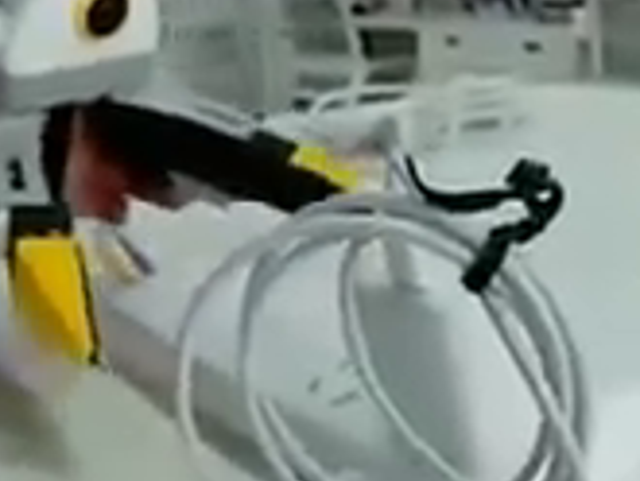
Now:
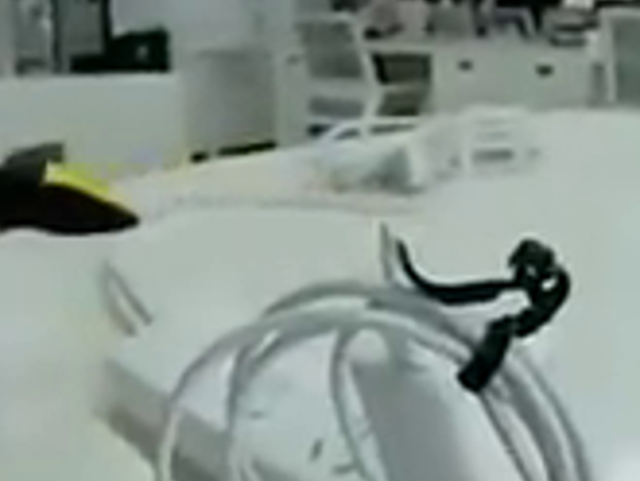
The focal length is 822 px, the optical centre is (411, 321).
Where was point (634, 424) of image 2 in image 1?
[620, 370]
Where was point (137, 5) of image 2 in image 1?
out of view
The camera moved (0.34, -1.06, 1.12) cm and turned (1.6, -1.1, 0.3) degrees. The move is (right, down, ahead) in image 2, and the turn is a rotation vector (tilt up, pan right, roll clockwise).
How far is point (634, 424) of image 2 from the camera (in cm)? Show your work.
Match in image 1: (620, 370)
Lens distortion: too large to triangulate
Depth ≈ 30.4 cm
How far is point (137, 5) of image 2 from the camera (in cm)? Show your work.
Match in image 1: out of view, so can't triangulate
Depth ≈ 482.9 cm
